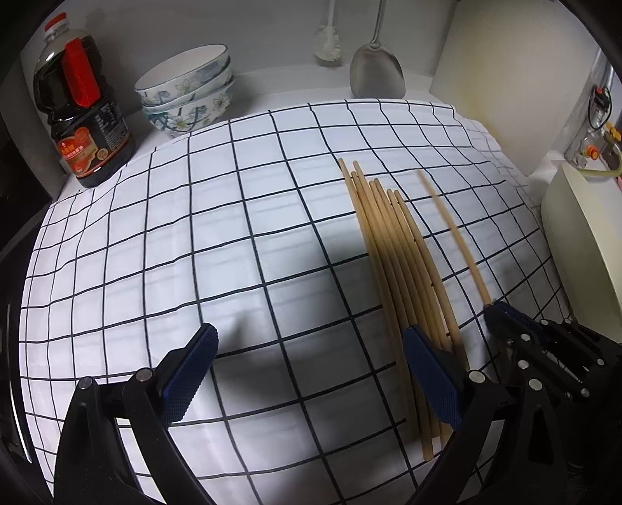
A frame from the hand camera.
Question: From the camera's point of view, which is nearer: the spot at pixel (493, 319) or the spot at pixel (162, 119)?
Answer: The closer one is the spot at pixel (493, 319).

Question: From the camera's point of view, which is nearer: the spot at pixel (286, 203) or the spot at pixel (431, 348)?
Answer: The spot at pixel (431, 348) is closer.

Question: ok so the spot at pixel (212, 278) and the spot at pixel (308, 210), which one is further away from the camera in this shot
Answer: Probably the spot at pixel (308, 210).

Question: Guess how far the spot at pixel (214, 74) is from the lens. Answer in mm.
Answer: I'd estimate 177 mm.

